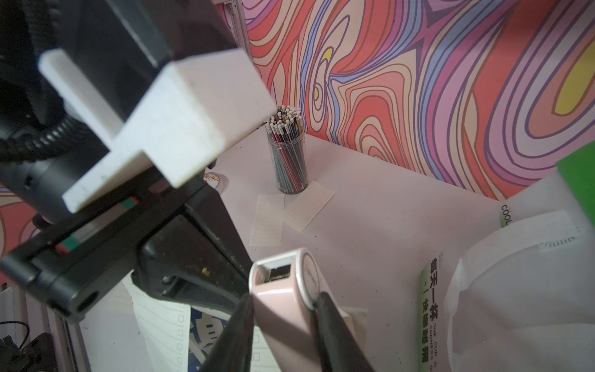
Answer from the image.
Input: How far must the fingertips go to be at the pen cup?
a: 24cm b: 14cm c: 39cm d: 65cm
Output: c
